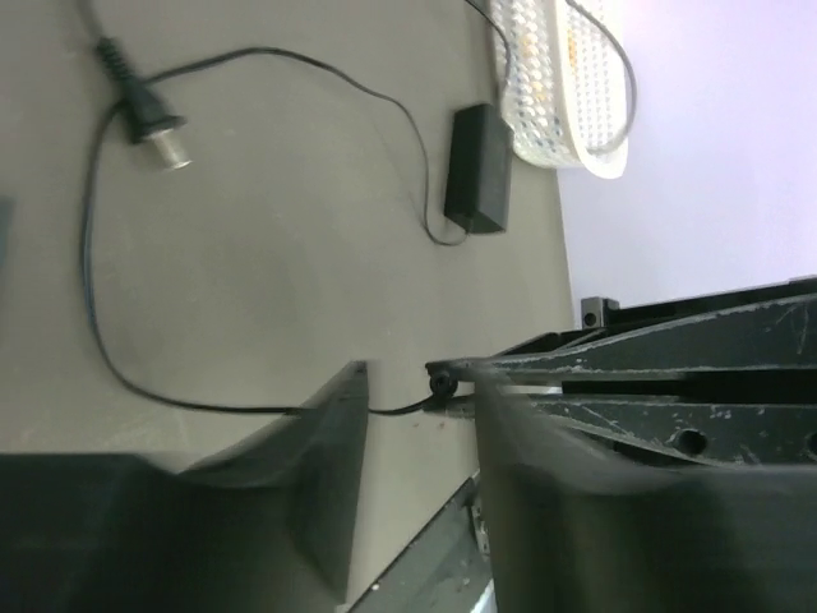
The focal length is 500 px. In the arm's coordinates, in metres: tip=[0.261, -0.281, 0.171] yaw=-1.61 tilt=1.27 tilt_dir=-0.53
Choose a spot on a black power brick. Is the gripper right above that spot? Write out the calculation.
Black power brick: pixel (478, 190)
Going straight down, the gripper lands at: (154, 372)
Error right in the picture ≈ 0.250 m
Error up in the picture ≈ 0.156 m
Picture right, in the arm's axes = (cos(yaw), sin(yaw)) = (cos(-1.61), sin(-1.61)) = (-0.039, -0.999)
Picture up, in the arm's axes = (-sin(yaw), cos(yaw)) = (0.999, -0.039)
Move = error right * picture right + error up * picture up = 0.250 * (-0.039, -0.999) + 0.156 * (0.999, -0.039) = (0.146, -0.256) m
Target = tip + move = (0.261, -0.281) + (0.146, -0.256) = (0.407, -0.537) m
Distance to move = sqrt(0.146^2 + (-0.256)^2) = 0.295 m
Lined up (within 0.02 m)? 0.295 >= 0.02, so no
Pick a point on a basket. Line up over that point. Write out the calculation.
Basket: pixel (566, 92)
Going straight down, the gripper lands at: (154, 372)
Error right in the picture ≈ 0.320 m
Error up in the picture ≈ 0.262 m
Picture right, in the arm's axes = (cos(yaw), sin(yaw)) = (cos(-1.61), sin(-1.61)) = (-0.039, -0.999)
Picture up, in the arm's axes = (-sin(yaw), cos(yaw)) = (0.999, -0.039)
Move = error right * picture right + error up * picture up = 0.320 * (-0.039, -0.999) + 0.262 * (0.999, -0.039) = (0.249, -0.330) m
Target = tip + move = (0.261, -0.281) + (0.249, -0.330) = (0.510, -0.611) m
Distance to move = sqrt(0.249^2 + (-0.330)^2) = 0.413 m
Lined up before the move (within 0.02 m)? 0.413 >= 0.02, so no
